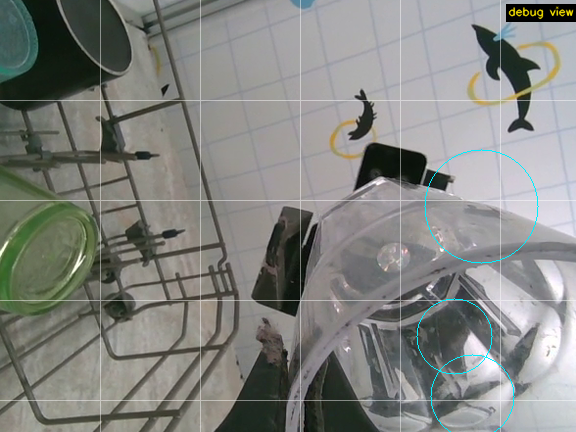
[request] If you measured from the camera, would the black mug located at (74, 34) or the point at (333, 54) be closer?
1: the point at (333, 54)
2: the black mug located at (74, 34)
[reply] 2
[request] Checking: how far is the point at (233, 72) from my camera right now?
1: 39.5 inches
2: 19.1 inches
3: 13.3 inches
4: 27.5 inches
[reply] 4
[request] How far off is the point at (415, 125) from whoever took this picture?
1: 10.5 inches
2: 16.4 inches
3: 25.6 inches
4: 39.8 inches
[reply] 3
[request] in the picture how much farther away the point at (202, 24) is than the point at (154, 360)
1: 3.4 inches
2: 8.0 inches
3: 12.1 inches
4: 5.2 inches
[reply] 2
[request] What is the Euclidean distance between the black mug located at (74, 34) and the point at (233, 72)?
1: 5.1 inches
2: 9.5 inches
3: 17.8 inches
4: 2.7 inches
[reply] 3
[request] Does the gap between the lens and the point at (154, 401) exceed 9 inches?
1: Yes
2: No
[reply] 1
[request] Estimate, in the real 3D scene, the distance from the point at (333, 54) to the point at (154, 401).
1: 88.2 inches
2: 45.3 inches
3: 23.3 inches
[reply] 3
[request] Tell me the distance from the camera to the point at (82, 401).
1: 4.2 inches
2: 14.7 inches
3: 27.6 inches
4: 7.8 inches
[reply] 2
